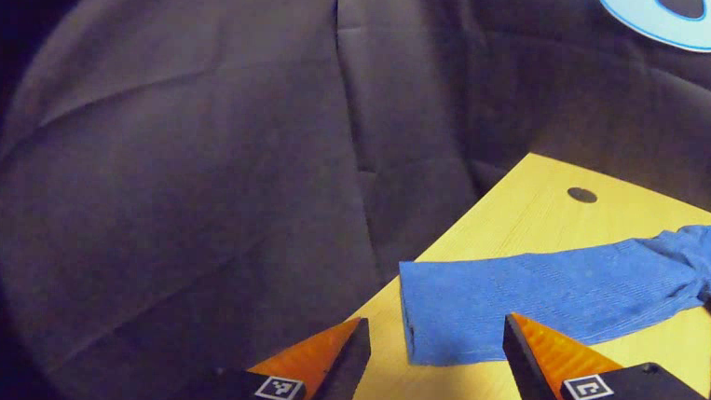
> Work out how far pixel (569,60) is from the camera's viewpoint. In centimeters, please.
32.6 centimeters
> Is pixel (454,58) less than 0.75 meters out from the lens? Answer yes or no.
yes
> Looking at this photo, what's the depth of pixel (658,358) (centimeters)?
11.6 centimeters
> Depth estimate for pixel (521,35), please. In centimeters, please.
35.8 centimeters
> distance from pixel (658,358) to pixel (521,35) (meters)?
0.529 meters
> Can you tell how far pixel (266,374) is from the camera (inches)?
3.4 inches
